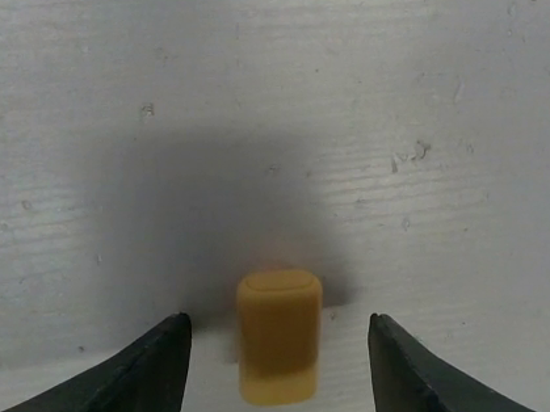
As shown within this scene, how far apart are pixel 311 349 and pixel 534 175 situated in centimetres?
8.7

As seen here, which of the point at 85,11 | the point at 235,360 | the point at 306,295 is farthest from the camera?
the point at 235,360

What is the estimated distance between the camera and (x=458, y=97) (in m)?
0.140

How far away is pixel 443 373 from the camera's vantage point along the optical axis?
0.312ft

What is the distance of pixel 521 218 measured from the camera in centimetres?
15.9

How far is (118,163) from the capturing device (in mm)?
132

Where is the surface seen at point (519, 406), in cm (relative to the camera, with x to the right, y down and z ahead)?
(4.0, 3.3, 8.0)

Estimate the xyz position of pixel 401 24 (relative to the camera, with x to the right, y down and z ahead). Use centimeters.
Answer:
(3.2, -4.6, 13.0)

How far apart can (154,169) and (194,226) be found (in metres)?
0.019

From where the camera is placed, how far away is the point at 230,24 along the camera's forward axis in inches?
4.87

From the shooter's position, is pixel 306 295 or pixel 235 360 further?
pixel 235 360

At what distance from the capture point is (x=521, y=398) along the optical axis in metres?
0.191

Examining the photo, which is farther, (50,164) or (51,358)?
(51,358)

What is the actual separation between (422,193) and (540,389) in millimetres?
106

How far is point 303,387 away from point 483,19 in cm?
11.4

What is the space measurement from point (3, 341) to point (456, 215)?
136mm

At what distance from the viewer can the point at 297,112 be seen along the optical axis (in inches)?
5.28

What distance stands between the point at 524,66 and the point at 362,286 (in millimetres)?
79

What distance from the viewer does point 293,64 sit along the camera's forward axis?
129 millimetres

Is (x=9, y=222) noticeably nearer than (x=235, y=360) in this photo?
Yes

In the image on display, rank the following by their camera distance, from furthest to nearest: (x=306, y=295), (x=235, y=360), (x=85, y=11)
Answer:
(x=235, y=360) → (x=306, y=295) → (x=85, y=11)

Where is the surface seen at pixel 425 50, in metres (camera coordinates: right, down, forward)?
(0.040, -0.041, 0.134)

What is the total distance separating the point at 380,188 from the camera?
5.76 inches
